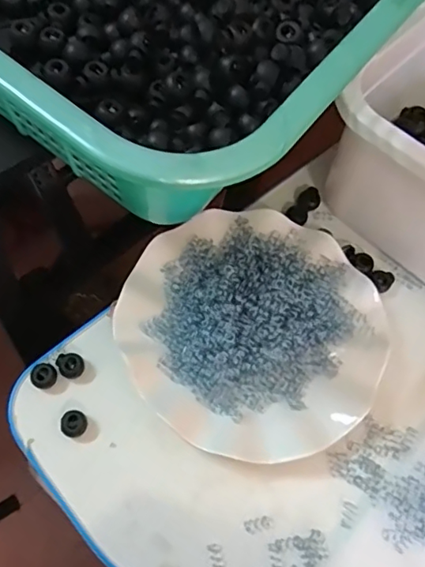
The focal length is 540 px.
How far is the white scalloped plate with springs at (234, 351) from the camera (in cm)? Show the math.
Edges: (112, 332), (389, 332)
Real size ~ 19.7 cm
Size in the image = 389 - 112 = 277 px
Depth = focal length * real size / size in the image = 540 * 19.7 / 277 = 38.4 cm
